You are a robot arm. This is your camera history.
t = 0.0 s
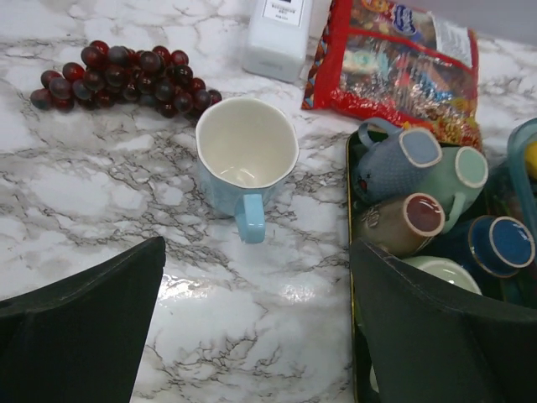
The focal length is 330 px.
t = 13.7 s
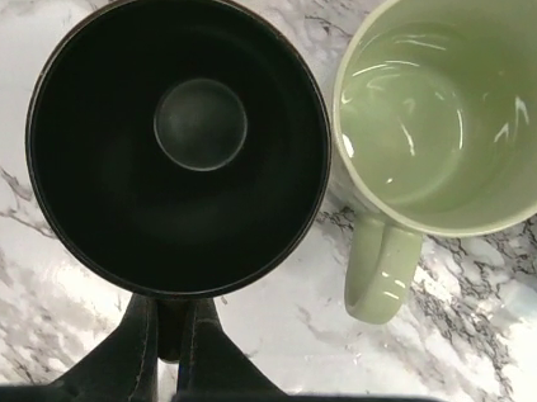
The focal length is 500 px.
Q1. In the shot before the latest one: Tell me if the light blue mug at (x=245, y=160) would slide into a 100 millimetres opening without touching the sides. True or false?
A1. True

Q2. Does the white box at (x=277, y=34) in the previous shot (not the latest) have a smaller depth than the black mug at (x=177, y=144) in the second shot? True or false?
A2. False

